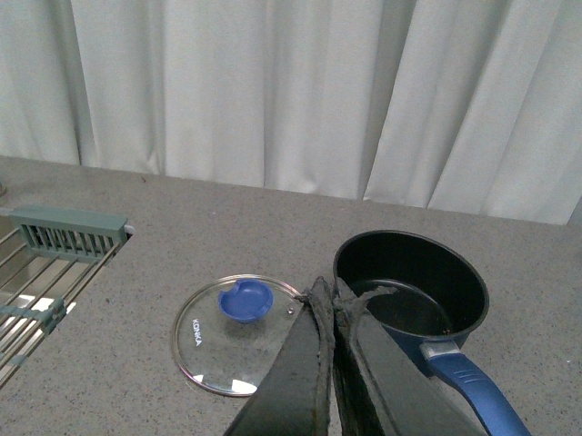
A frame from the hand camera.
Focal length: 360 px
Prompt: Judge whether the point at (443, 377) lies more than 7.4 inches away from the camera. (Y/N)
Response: Y

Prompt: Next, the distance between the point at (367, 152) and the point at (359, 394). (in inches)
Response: roughly 24.5 inches

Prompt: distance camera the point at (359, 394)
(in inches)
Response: roughly 2.8 inches

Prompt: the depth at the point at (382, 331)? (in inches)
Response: roughly 3.1 inches

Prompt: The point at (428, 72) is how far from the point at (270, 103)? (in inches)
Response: roughly 10.3 inches

